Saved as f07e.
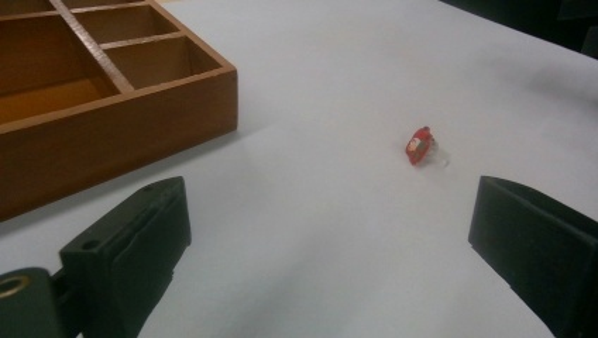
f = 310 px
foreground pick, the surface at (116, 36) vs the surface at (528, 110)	the surface at (116, 36)
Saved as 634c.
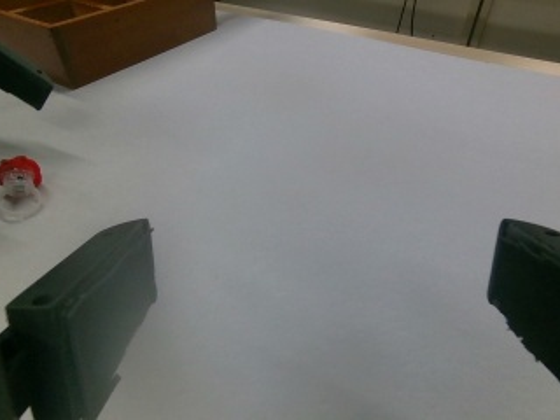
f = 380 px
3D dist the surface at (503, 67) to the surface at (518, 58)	10.8 cm
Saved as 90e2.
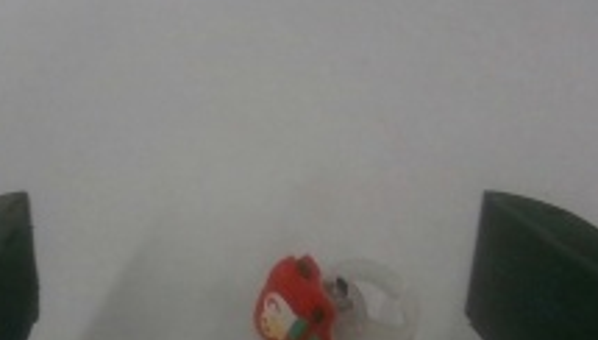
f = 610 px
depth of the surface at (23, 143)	14.1 cm
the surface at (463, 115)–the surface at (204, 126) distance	7.0 cm
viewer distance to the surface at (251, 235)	14.1 cm
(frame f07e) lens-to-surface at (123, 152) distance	18.4 cm
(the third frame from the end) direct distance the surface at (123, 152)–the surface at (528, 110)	36.7 cm
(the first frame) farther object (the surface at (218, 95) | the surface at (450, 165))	the surface at (450, 165)
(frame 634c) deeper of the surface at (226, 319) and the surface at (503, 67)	the surface at (503, 67)
